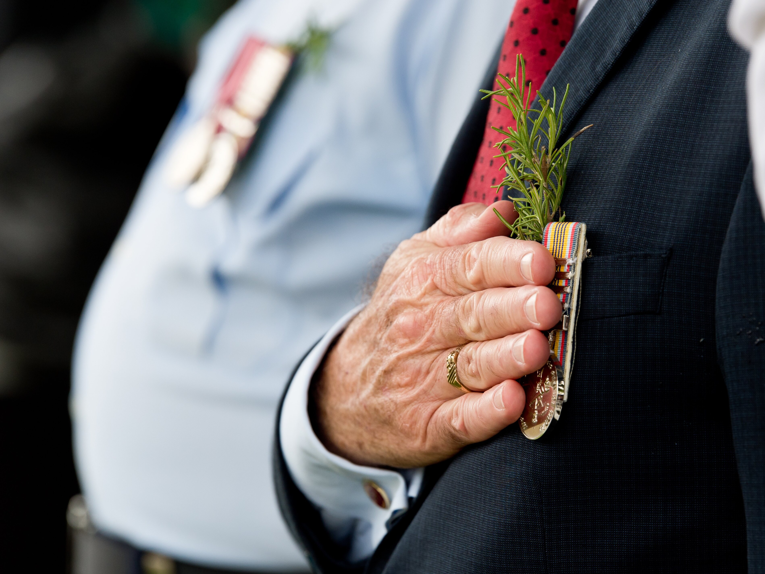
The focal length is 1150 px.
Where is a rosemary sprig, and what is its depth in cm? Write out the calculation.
Position in the image: (532, 153)
Endpoints: (522, 56), (541, 240)
Apparent span = sqrt((541 - 522)**2 + (240 - 56)**2) = 185 px
Real span ~ 7.8 cm
Distance = focal length * real span / apparent span = 1150 * 7.8 / 185 = 48.5 cm
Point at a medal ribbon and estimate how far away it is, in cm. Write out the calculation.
Position in the image: (563, 278)
Endpoints: (560, 365), (564, 222)
Apparent span = sqrt((564 - 560)**2 + (365 - 222)**2) = 143 px
Real span ~ 5.9 cm
Distance = focal length * real span / apparent span = 1150 * 5.9 / 143 = 47.4 cm
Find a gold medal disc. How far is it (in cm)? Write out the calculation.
Position in the image: (539, 400)
Endpoints: (531, 439), (549, 361)
Apparent span = sqrt((549 - 531)**2 + (439 - 361)**2) = 80 px
Real span ~ 3.4 cm
Distance = focal length * real span / apparent span = 1150 * 3.4 / 80 = 48.9 cm
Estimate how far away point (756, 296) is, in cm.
42.7
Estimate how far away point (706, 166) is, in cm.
45.9
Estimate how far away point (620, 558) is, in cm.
48.1
